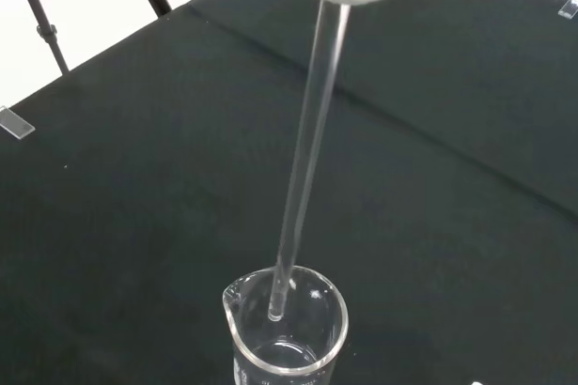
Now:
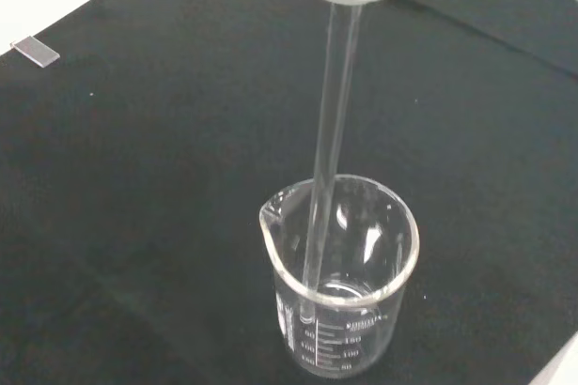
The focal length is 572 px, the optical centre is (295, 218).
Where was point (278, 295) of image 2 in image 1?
[236, 360]
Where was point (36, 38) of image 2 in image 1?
[12, 110]
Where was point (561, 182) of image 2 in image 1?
[465, 256]
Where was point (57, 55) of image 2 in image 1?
[33, 128]
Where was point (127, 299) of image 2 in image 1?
[101, 358]
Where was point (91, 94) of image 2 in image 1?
[65, 166]
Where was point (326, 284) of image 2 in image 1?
[274, 343]
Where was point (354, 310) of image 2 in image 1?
[298, 376]
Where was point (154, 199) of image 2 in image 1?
[124, 266]
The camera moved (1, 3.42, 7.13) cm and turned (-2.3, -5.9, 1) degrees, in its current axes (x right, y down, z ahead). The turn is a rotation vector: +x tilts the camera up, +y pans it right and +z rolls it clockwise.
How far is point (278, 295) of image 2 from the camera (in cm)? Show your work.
Same point in image 1: (236, 360)
Lens distortion: small
Without the rotation = (236, 360) rotated by (2.3, 5.9, -1) degrees = (298, 336)
Shift in y = 336 − 295 = 41 px
Pixels from centre = 336 − 218 = 118 px
Depth = (focal length × move down − pixels from centre × move ahead) ÷ shift = (572 × 3.42 − 118 × 7.13) ÷ 41 = (1956.24 − 841.34) ÷ 41 = 1114.9 ÷ 41 = 27.2 cm
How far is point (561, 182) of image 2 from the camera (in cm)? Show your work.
Same point in image 1: (465, 256)
Lens distortion: small
Without the rotation = (465, 256) rotated by (2.3, 5.9, -1) degrees = (531, 230)
Shift in y = 230 − 182 = 48 px
Pixels from centre = 230 − 218 = 12 px
Depth = (focal length × move down − pixels from centre × move ahead) ÷ shift = (572 × 3.42 − 12 × 7.13) ÷ 48 = (1956.24 − 85.56) ÷ 48 = 1870.68 ÷ 48 = 39.0 cm
